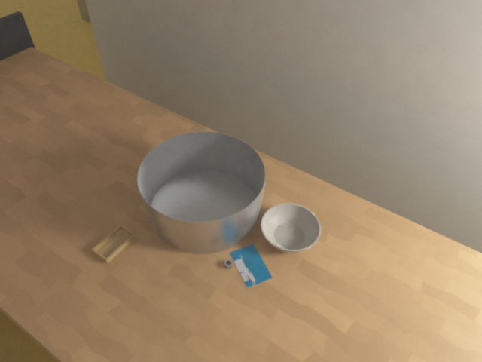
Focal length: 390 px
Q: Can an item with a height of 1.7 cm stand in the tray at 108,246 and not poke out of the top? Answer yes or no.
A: No
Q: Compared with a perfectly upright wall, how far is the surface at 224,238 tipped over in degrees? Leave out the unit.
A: 5
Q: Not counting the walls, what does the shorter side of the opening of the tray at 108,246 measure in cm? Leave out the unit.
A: 3.5
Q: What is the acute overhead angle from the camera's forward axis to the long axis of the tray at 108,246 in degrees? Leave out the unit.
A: 33
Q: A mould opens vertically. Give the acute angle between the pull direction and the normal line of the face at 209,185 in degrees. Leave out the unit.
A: 0
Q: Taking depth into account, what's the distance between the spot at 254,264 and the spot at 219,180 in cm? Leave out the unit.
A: 23.9
